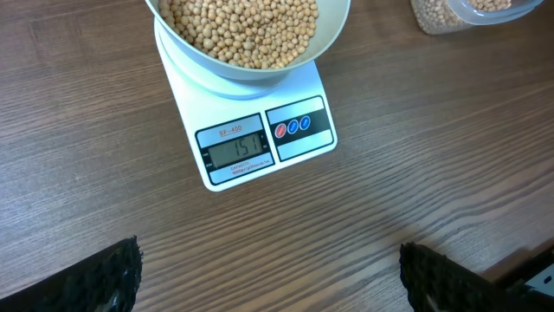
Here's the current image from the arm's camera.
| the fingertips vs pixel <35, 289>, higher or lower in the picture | higher |
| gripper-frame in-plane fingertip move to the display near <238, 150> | left by 39 mm, down by 45 mm |
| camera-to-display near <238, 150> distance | 280 mm |
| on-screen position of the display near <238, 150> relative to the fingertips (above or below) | above |
